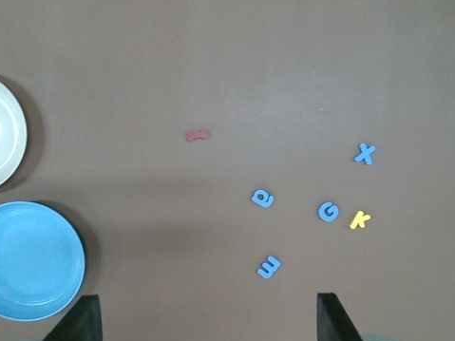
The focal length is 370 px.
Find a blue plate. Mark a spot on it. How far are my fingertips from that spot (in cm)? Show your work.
Where the fingertips would meet: at (209, 299), depth ≈ 16.4 cm
Blue plate: at (24, 264), depth ≈ 60.9 cm
Forward = object depth − fingertip depth = 60.9 − 16.4 = 44.5 cm
Right of the fingertips ≈ -33.9 cm
Down from the fingertips ≈ 10.5 cm
Total distance = √(forward² + right² + down²) = √(44.5² + (-33.9)² + 10.5²) = 56.9 cm
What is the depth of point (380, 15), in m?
0.590
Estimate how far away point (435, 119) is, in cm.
60.4
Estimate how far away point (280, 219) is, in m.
0.613
